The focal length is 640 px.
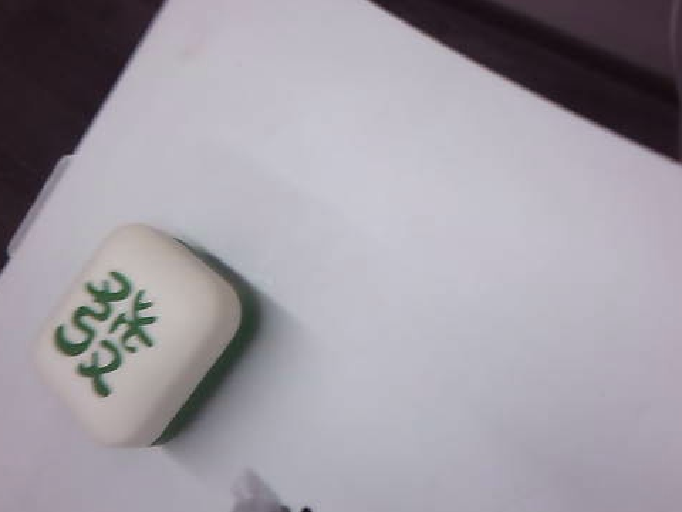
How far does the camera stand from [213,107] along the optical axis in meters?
0.41

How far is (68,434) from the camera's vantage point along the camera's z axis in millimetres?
393

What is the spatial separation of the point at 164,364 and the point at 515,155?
20.9cm

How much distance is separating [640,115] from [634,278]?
2.630 ft

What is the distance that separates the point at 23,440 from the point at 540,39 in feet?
3.16

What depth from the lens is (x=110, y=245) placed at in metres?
0.34

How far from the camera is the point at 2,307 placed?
0.43 m

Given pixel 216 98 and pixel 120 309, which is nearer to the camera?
pixel 120 309

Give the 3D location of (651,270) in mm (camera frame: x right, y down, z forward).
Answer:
(148, 7, 306)

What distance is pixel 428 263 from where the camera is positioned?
1.128ft

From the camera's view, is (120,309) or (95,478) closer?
(120,309)

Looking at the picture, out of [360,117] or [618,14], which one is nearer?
[360,117]

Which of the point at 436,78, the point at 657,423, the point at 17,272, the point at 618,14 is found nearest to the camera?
the point at 657,423

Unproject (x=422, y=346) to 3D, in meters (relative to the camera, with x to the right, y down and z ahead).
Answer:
(0.043, 0.047, 0.335)

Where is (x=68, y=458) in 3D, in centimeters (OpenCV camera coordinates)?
(-16.2, 12.1, 38.8)

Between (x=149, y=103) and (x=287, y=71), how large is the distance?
0.10 m

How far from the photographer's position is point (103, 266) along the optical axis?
0.34 m

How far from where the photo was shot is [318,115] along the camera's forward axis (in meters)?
0.39

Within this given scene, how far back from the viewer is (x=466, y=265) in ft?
1.10

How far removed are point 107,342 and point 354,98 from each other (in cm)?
19.2

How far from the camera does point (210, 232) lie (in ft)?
1.29

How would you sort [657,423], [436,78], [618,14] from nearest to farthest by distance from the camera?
1. [657,423]
2. [436,78]
3. [618,14]

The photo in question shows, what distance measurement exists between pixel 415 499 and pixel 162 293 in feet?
0.53
